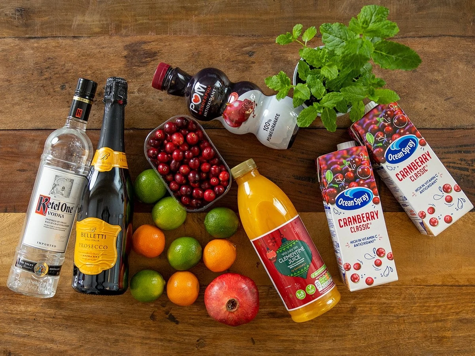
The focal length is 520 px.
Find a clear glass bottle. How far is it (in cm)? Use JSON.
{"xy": [54, 201], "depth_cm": 72.6}
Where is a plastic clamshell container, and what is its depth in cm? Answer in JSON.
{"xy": [162, 178], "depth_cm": 75.6}
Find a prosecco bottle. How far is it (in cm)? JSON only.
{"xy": [106, 206], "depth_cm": 72.6}
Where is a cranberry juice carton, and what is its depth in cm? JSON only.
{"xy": [355, 218], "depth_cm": 73.0}
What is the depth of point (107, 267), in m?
0.721
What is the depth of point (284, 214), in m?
0.741
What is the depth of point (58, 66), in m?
0.804
